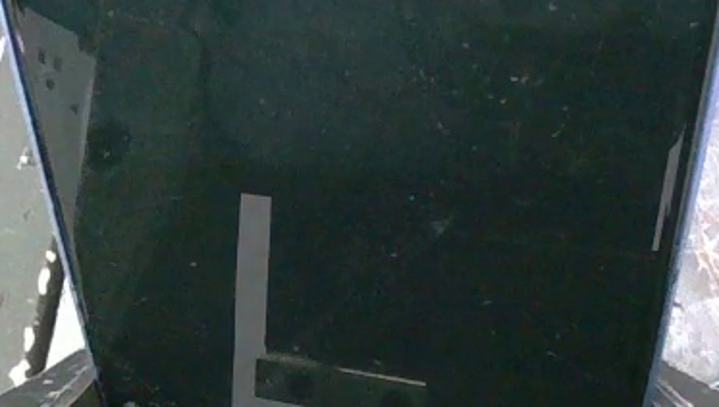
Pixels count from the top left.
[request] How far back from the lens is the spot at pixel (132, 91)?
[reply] Looks like 8.6 cm.
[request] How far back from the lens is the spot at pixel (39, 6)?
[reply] Looks like 8.3 cm.
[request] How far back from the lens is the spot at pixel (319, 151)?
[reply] Looks like 8.6 cm.
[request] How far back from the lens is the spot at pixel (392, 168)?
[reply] Looks like 8.5 cm.
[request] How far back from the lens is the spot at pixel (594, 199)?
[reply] Looks like 8.4 cm.
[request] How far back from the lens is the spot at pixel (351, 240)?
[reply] Looks like 9.0 cm.
